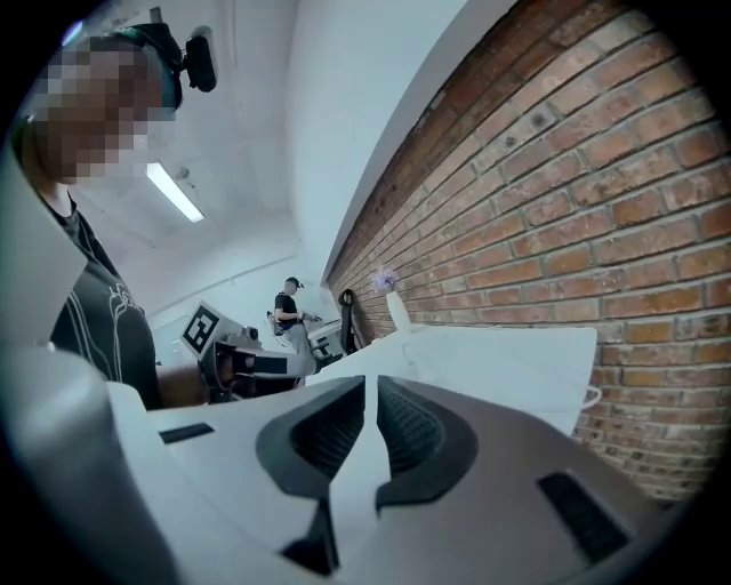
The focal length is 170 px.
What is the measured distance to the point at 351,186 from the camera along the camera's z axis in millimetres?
708

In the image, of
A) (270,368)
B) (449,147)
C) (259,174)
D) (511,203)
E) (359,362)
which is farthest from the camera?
(259,174)

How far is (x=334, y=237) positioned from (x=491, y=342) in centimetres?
111.1

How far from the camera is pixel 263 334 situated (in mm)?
2711

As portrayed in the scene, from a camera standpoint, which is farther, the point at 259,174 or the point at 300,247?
the point at 300,247

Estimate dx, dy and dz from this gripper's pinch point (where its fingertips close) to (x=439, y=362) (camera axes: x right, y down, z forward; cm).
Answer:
(20.9, 14.1, 33.5)

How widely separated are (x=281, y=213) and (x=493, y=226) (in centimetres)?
350.9

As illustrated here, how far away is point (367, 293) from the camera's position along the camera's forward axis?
142.3cm

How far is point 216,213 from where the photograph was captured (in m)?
2.216

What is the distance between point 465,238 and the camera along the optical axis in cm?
47.9

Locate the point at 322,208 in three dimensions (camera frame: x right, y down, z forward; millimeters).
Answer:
(-331, -639, 1203)

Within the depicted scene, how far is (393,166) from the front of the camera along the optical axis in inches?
24.37

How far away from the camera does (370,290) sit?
4.367 feet

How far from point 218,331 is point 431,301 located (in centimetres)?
72.8

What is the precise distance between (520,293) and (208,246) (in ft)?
13.231

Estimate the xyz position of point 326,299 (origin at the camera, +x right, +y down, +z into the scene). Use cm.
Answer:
(-73.5, 12.2, 307.7)

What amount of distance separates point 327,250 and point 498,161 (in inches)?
55.56

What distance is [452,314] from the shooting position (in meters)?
0.637

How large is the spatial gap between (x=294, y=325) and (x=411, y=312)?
7.039 feet

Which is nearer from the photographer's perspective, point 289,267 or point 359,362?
point 359,362

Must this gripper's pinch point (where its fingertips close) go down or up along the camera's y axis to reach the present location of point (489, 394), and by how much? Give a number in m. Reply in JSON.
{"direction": "down", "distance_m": 0.128}

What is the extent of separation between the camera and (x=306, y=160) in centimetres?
115.7

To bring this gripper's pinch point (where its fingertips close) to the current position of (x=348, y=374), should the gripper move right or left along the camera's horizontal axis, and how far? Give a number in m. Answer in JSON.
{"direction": "left", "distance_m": 0.060}

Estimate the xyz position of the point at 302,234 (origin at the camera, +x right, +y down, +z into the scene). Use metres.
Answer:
(-1.074, -0.974, 2.694)

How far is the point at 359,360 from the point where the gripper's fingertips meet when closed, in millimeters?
651

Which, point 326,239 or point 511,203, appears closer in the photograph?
point 511,203

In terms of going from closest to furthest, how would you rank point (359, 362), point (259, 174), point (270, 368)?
point (270, 368), point (359, 362), point (259, 174)
